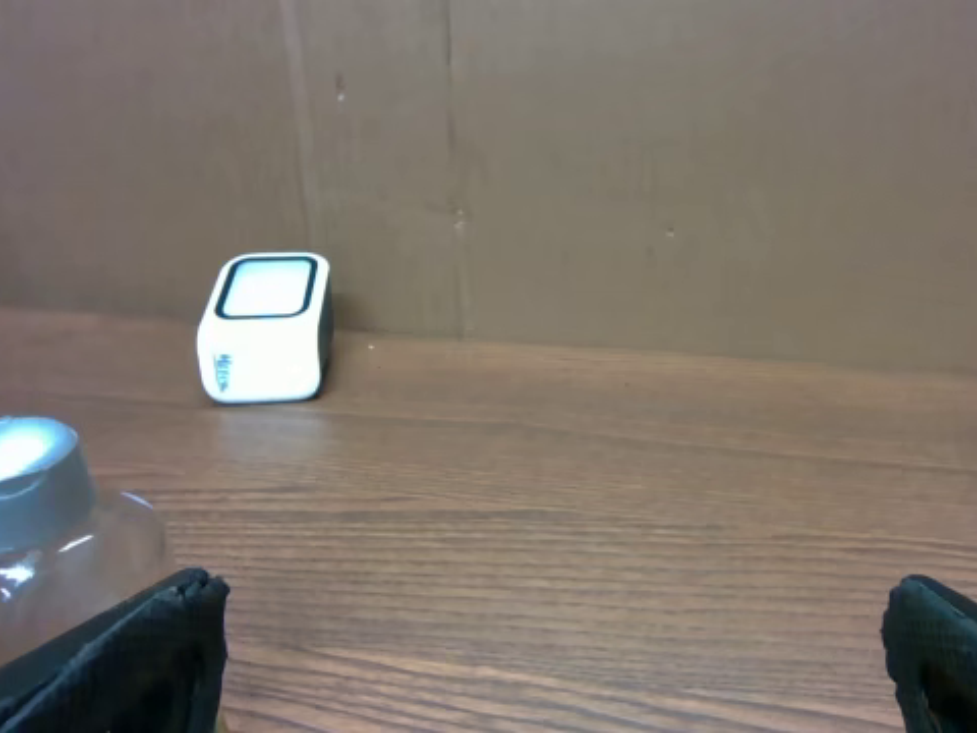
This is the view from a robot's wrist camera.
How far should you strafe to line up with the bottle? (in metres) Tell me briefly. The arm's lateral step to align the jaws with the bottle is 0.140 metres left.
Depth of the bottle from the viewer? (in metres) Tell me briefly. Looking through the camera, the bottle is about 0.178 metres away.
